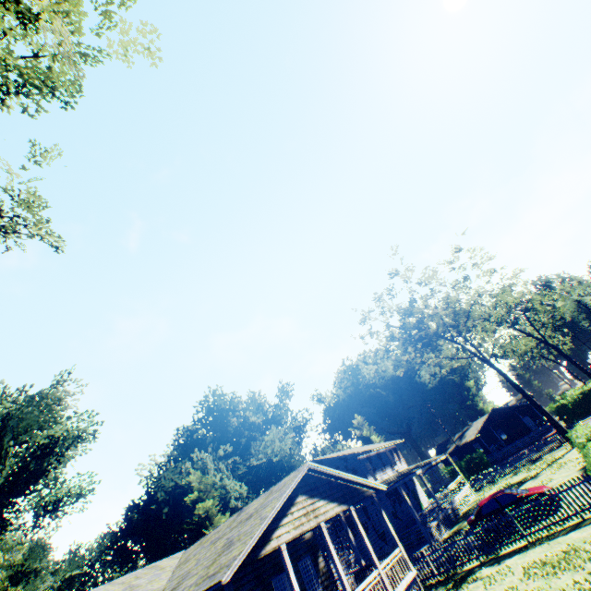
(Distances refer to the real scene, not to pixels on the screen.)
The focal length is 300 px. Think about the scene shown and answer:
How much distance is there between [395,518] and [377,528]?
331 cm

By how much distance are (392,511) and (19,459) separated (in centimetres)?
3754

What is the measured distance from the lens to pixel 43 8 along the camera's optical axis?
6.88m

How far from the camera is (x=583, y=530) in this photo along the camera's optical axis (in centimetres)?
1163

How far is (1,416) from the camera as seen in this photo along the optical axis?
1160 inches

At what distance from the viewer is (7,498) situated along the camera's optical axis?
27.8 meters

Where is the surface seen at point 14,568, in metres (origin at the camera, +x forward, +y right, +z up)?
(48.50, -46.15, -44.79)

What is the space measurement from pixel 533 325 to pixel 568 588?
6150 centimetres

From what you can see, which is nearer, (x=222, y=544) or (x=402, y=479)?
(x=222, y=544)

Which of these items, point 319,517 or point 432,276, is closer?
point 319,517

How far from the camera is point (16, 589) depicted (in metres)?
45.1

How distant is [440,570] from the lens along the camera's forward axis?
15.2 m

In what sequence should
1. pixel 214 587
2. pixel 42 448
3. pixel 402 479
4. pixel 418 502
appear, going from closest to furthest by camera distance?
pixel 214 587
pixel 402 479
pixel 42 448
pixel 418 502

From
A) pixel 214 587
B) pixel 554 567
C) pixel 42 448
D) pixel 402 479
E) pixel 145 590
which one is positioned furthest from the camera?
pixel 42 448

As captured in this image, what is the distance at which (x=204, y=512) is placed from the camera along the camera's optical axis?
32125mm

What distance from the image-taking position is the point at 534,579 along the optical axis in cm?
1027

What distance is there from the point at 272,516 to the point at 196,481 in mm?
29939

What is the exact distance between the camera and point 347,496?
14742 mm

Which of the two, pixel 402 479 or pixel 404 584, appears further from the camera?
pixel 402 479

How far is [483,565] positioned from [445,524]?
12241mm

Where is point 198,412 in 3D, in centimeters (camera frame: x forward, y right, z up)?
(4853, -1600, -1919)

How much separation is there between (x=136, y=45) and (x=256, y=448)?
49110mm

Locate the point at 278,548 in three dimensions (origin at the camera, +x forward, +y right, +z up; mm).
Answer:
(10672, -617, -9154)
